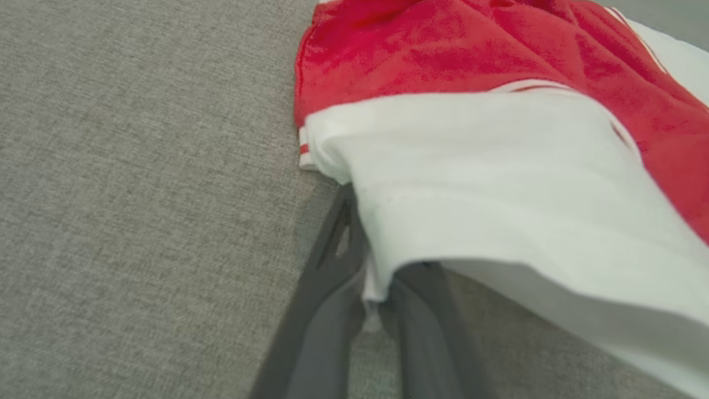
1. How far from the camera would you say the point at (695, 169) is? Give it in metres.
0.168 m
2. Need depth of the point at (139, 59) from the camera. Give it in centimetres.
17.1 cm
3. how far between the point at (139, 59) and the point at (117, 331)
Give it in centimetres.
10.0 cm
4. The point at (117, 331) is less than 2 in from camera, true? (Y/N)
N
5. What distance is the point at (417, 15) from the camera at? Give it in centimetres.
18.7 cm
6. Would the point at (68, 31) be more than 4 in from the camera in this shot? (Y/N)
Y
